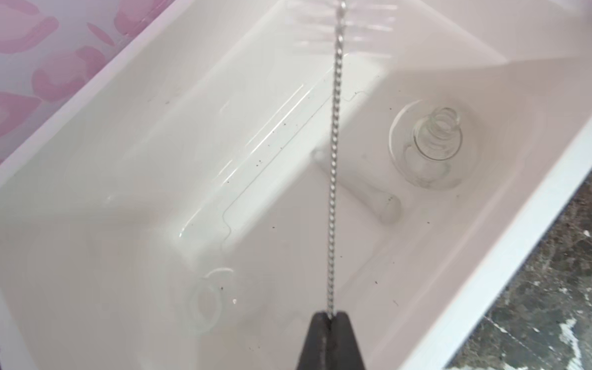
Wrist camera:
**Question:** How far are point x=277, y=25 and point x=108, y=188 from each other, in cm? No need to be exact.
**Answer:** I get 17 cm.

**Question:** What's the spatial distance between point x=113, y=170 and point x=389, y=126, in cm? No need to be exact.
**Answer:** About 25 cm.

**Question:** depth check: point x=277, y=25 beyond point x=318, y=74? (yes/no)
**Answer:** No.

**Question:** what is distance of point x=108, y=188 to the camera
Use cm. No need to be exact.
**Answer:** 26 cm.

**Question:** I'd like to know the distance between point x=193, y=126 and point x=318, y=74. Use cm. No need to be exact.
**Answer:** It comes to 15 cm.

**Question:** Looking at this photo, what's the depth of point x=389, y=126, in cm? No need to be exact.
**Answer:** Point x=389, y=126 sits about 34 cm away.

**Question:** Camera-to-point x=193, y=126 range, in cm? No need to be exact.
**Answer:** About 28 cm.

